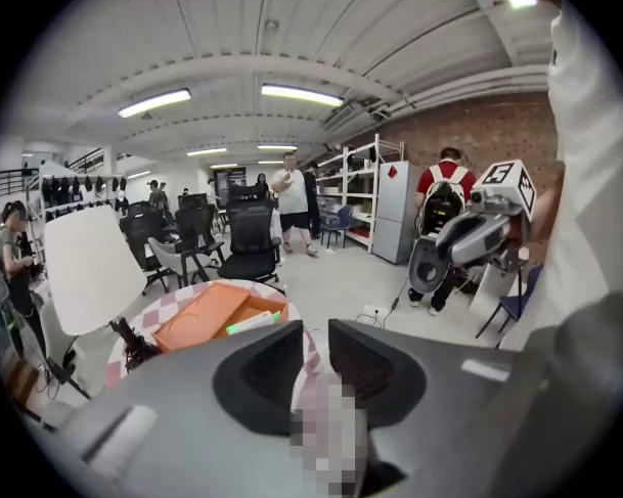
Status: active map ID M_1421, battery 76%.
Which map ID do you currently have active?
M_1421

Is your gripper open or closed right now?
Slightly open

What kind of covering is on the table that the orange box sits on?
A pink-and-white checkered cloth

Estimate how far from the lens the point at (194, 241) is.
As far as I can tell, the point at (194, 241) is 5.6 feet from the camera.

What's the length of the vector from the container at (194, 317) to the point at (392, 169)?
Taking depth into account, the container at (194, 317) and the point at (392, 169) are 8.1 feet apart.

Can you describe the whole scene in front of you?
You are in a large indoor workspace with a white ceiling, strip lights, black office chairs and metal shelving. Close to you is an orange box on a table with a checkered covering, and several people are standing around the room. On the right, someone with a red top and a white-strapped backpack stands near another gripper device with a marker cube on it.

